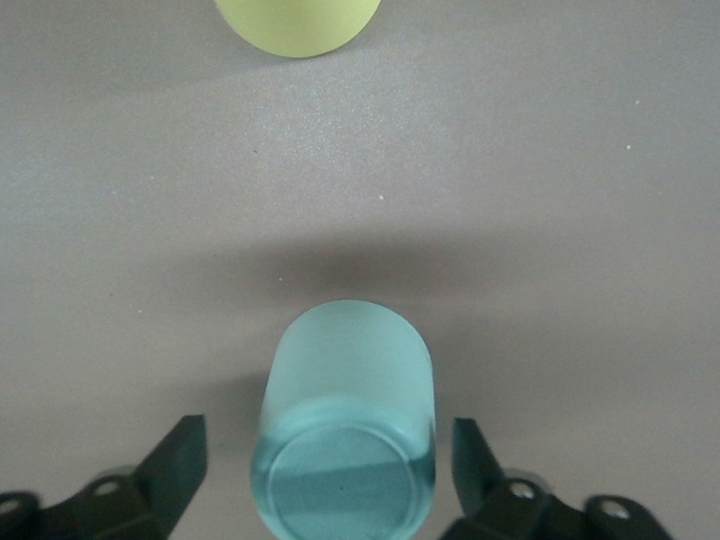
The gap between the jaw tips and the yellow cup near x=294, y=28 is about 150 millimetres.
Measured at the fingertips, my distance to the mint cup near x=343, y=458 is 43 millimetres.
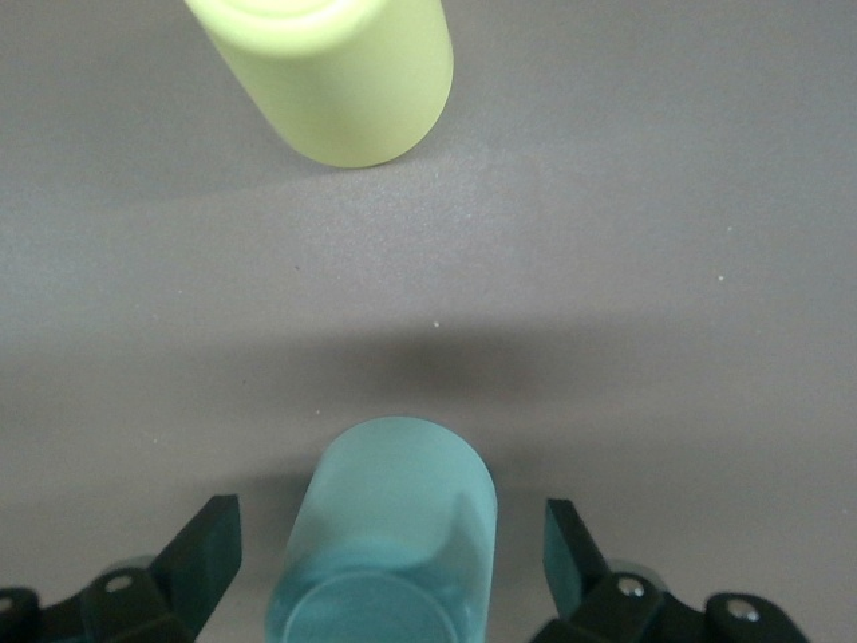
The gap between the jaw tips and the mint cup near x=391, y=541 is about 33 millimetres.
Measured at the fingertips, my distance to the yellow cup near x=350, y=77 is 127 millimetres.
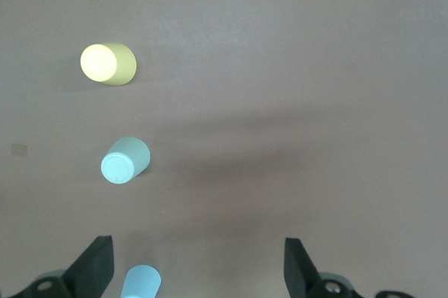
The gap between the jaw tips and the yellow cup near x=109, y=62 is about 373 millimetres.
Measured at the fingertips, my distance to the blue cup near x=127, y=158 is 354 millimetres.
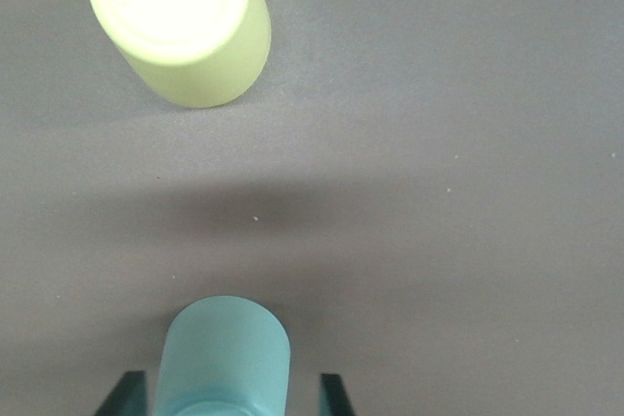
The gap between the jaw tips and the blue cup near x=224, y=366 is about 24 millimetres.
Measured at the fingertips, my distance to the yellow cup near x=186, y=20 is 135 millimetres.
